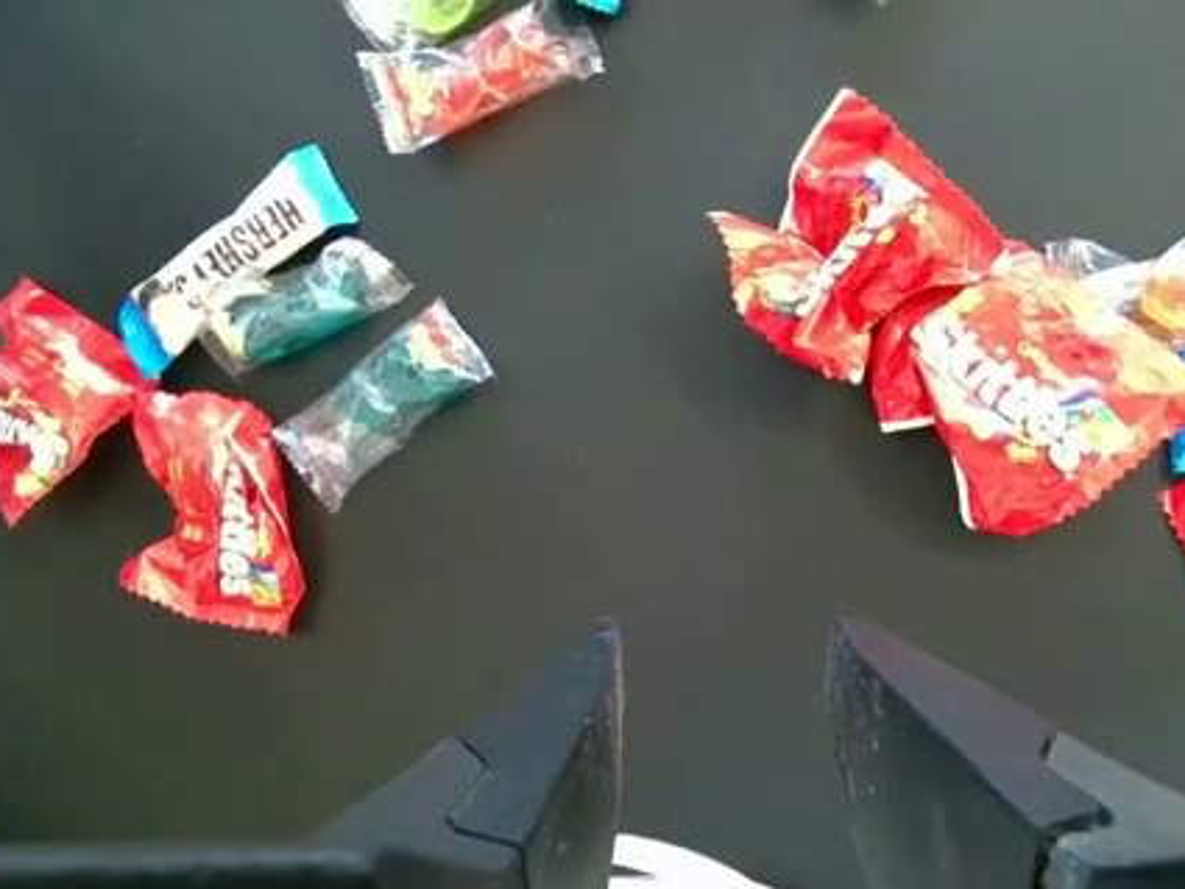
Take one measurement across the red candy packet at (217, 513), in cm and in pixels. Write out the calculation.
Real size: about 7.4 cm
Edge pixels: (208, 619), (228, 400)
Size in the image = sqrt((228 - 208)^2 + (619 - 400)^2) = 220 px
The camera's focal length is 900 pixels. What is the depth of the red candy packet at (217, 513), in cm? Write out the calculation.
Distance from the camera = focal length * real size / size in the image = 900 * 7.4 / 220 = 30.3 cm
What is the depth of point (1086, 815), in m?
0.061
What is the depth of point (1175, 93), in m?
0.259
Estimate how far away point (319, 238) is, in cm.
31.3
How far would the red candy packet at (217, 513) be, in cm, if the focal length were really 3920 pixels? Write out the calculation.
Distance from the camera = focal length * real size / size in the image = 3920 * 7.4 / 220 = 131.9 cm
